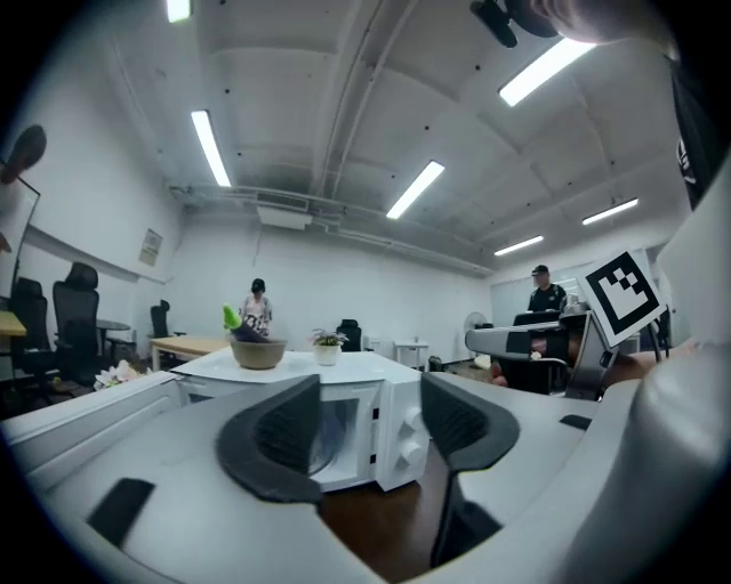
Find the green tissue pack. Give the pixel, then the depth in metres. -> I'd need a view that shows the green tissue pack, and this one doesn't.
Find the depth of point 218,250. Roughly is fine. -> 2.8 m
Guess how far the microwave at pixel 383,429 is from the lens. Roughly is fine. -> 0.3 m
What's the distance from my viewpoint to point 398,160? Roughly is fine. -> 2.5 m
